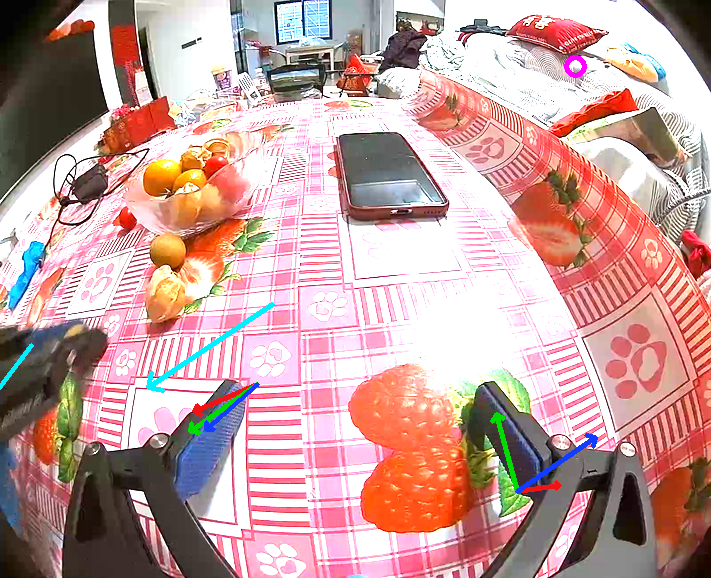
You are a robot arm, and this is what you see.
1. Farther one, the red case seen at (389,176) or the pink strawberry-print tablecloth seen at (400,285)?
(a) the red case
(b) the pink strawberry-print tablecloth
a
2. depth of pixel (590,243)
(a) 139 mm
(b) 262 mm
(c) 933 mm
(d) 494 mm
a
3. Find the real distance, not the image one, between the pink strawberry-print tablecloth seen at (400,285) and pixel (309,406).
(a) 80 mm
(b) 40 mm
a
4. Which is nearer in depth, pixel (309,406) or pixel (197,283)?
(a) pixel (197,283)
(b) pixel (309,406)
b
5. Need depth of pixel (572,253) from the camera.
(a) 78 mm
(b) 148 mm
b
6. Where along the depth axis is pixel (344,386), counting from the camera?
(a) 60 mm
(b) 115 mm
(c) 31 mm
b
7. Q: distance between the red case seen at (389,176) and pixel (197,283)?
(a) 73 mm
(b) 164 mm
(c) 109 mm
b
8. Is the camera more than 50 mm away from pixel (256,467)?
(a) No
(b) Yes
b
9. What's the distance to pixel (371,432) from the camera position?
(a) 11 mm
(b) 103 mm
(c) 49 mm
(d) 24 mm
b
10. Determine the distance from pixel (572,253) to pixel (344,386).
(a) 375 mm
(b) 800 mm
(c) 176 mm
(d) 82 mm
c
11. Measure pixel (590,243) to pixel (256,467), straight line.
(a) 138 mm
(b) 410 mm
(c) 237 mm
c
